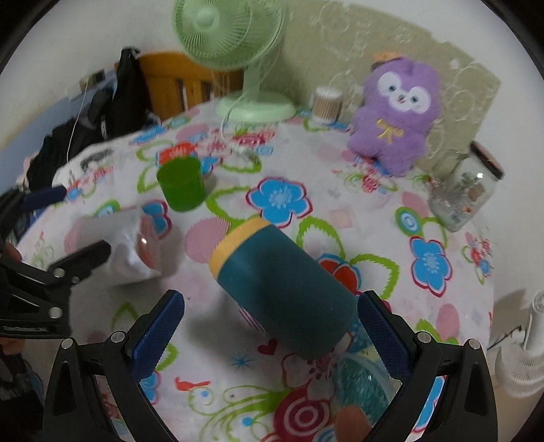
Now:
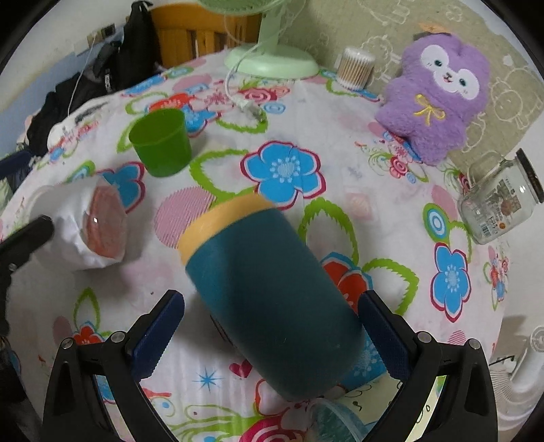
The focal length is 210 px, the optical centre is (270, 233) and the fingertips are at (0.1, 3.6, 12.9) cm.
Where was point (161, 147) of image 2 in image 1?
[183, 187]
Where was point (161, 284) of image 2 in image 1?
[196, 291]
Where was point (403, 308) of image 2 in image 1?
[389, 289]
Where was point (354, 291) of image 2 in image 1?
[346, 279]
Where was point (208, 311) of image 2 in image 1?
[237, 308]
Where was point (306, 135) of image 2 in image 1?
[292, 170]
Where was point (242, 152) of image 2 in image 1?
[245, 188]
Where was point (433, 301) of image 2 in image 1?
[415, 281]
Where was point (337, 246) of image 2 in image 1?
[327, 248]
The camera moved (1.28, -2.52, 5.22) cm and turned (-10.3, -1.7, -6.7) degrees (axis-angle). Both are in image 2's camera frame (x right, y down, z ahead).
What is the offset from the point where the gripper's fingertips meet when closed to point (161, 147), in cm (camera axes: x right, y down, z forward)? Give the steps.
Match in image 1: (183, 187)
Lens distortion: too large to triangulate
Estimated depth ≈ 14.0 cm
Right of the camera ≈ -8.7 cm
Down from the camera ≈ -6.8 cm
Offset = (right, down, depth) - fingertips = (-8.7, -6.8, 14.0) - (0.1, 3.6, 12.9) = (-8.8, -10.4, 1.1) cm
Between the fingers? no
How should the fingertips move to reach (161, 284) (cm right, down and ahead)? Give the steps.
Match in image 1: (196, 291)
Lens distortion: large, but it mostly cancels out here
With the camera's turn undone = (196, 291) rotated by (10.3, 1.7, 6.7) degrees = (201, 243)
Shift in y = 243 - 284 = -41 px
Pixels from centre = 243 - 233 = 10 px
Depth = (focal length * move down - pixels from centre * move ahead) / shift = (210 * (-2.52) - 10 * 5.22) / (-41) = (-529.2 - 52.2) / (-41) = -581.4 / (-41) = 14.2 cm
Right of the camera ≈ -8.4 cm
Down from the camera ≈ 3.9 cm
Offset = (right, down, depth) - fingertips = (-8.4, 3.9, 14.2) - (0.1, 3.6, 12.9) = (-8.5, 0.3, 1.3) cm
Between the fingers? no
